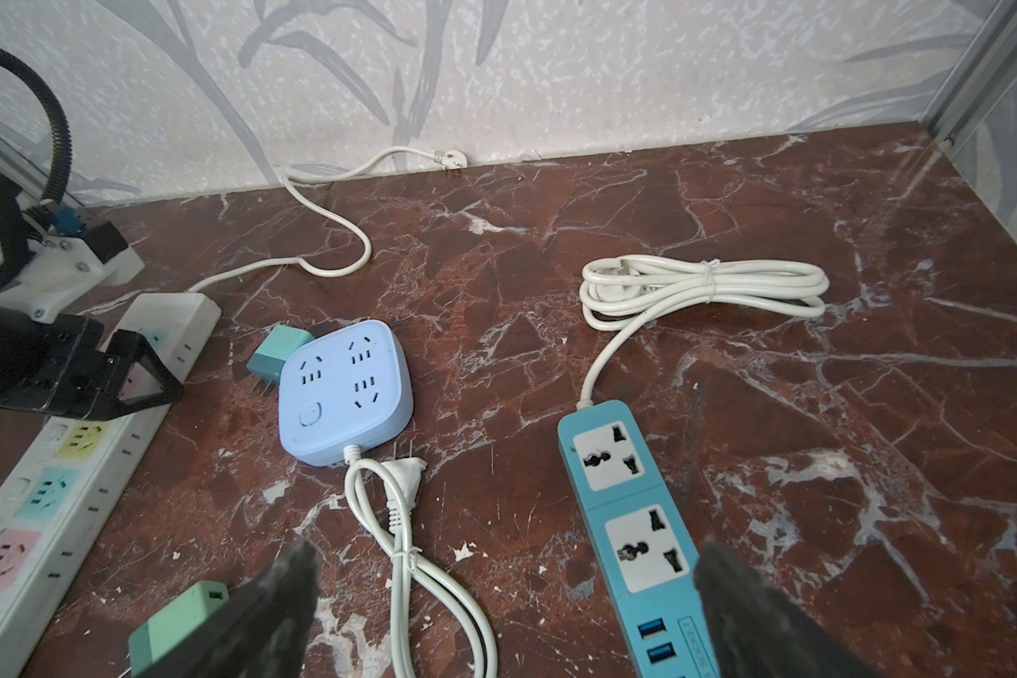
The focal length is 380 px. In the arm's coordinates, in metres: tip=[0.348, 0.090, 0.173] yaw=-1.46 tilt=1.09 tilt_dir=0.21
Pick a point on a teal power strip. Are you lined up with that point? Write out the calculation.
Teal power strip: at (632, 516)
Going straight down, the gripper lands at: (551, 601)
Offset right in the picture ~ 0.050 m
Offset up in the picture ~ 0.036 m
Picture right, in the arm's axes = (cos(yaw), sin(yaw)) = (cos(-1.46), sin(-1.46)) = (0.111, -0.994)
Picture up, in the arm's axes = (-sin(yaw), cos(yaw)) = (0.994, 0.111)
Move = offset right * picture right + offset up * picture up = 0.050 * (0.111, -0.994) + 0.036 * (0.994, 0.111) = (0.041, -0.046) m
New position = tip + move = (0.348, 0.090) + (0.041, -0.046) = (0.389, 0.044) m
Length of the move = sqrt(0.041**2 + (-0.046)**2) = 0.062 m
Lined up (within 0.02 m)? 0.062 >= 0.02, so no
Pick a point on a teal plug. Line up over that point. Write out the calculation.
Teal plug: at (276, 351)
Going straight down, the gripper lands at: (551, 601)
Offset right in the picture ~ -0.224 m
Offset up in the picture ~ 0.174 m
Picture right, in the arm's axes = (cos(yaw), sin(yaw)) = (cos(-1.46), sin(-1.46)) = (0.111, -0.994)
Picture up, in the arm's axes = (-sin(yaw), cos(yaw)) = (0.994, 0.111)
Move = offset right * picture right + offset up * picture up = -0.224 * (0.111, -0.994) + 0.174 * (0.994, 0.111) = (0.148, 0.242) m
New position = tip + move = (0.348, 0.090) + (0.148, 0.242) = (0.496, 0.332) m
Length of the move = sqrt(0.148**2 + 0.242**2) = 0.284 m
Lined up before moving (within 0.02 m)? 0.284 >= 0.02, so no
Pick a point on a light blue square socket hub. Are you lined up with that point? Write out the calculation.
Light blue square socket hub: at (346, 390)
Going straight down, the gripper lands at: (551, 601)
Offset right in the picture ~ -0.145 m
Offset up in the picture ~ 0.129 m
Picture right, in the arm's axes = (cos(yaw), sin(yaw)) = (cos(-1.46), sin(-1.46)) = (0.111, -0.994)
Picture up, in the arm's axes = (-sin(yaw), cos(yaw)) = (0.994, 0.111)
Move = offset right * picture right + offset up * picture up = -0.145 * (0.111, -0.994) + 0.129 * (0.994, 0.111) = (0.112, 0.158) m
New position = tip + move = (0.348, 0.090) + (0.112, 0.158) = (0.460, 0.248) m
Length of the move = sqrt(0.112**2 + 0.158**2) = 0.194 m
Lined up (within 0.02 m)? 0.194 >= 0.02, so no
